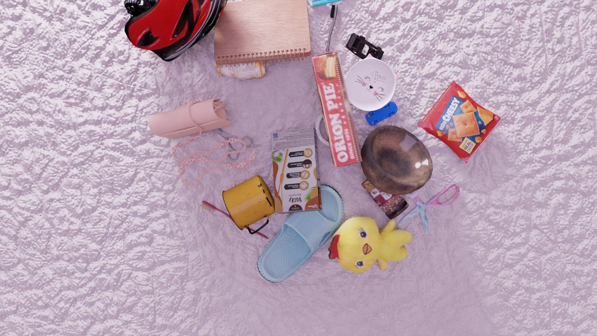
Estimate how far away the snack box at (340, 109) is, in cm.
93.5
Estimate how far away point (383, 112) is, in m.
0.984
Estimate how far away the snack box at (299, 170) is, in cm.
97.5
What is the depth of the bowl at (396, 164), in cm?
95.0
